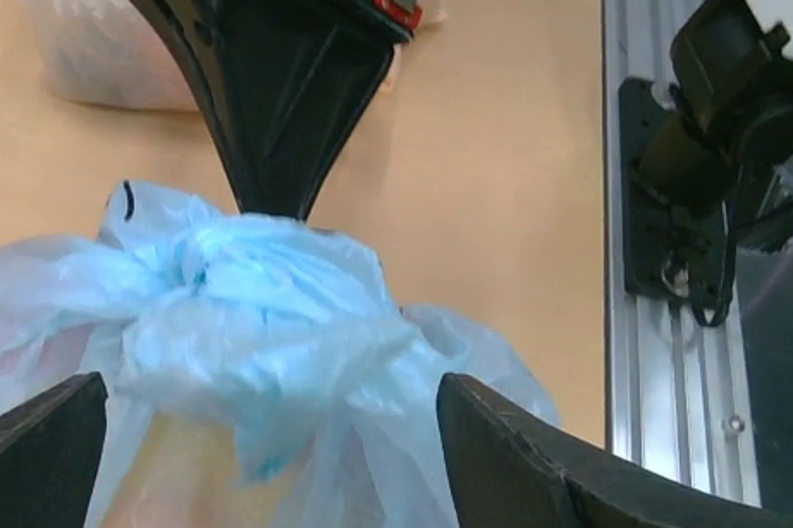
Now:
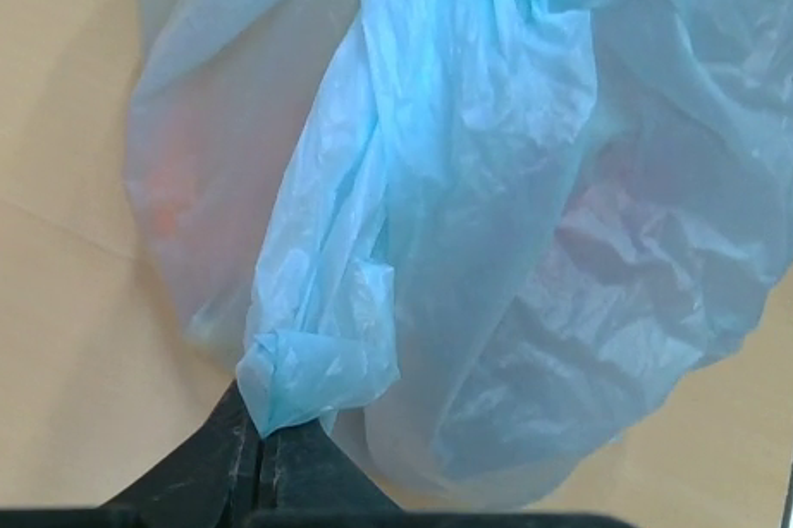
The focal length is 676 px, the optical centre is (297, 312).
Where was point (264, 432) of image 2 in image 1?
on the gripper
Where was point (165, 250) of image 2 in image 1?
hidden
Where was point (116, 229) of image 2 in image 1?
hidden
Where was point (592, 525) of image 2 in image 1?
on the gripper
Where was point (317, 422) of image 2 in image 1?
on the gripper
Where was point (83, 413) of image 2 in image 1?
out of view
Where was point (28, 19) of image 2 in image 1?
out of view
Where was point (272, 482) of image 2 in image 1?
on the gripper
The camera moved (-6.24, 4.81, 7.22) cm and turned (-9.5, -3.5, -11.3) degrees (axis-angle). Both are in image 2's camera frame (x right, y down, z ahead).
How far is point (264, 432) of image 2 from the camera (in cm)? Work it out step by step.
Same point in image 1: it moves with the camera, so can't triangulate
Depth by eye ≈ 10.6 cm
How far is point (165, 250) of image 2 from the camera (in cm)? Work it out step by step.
Same point in image 1: hidden, so can't triangulate
Depth by eye ≈ 27.1 cm
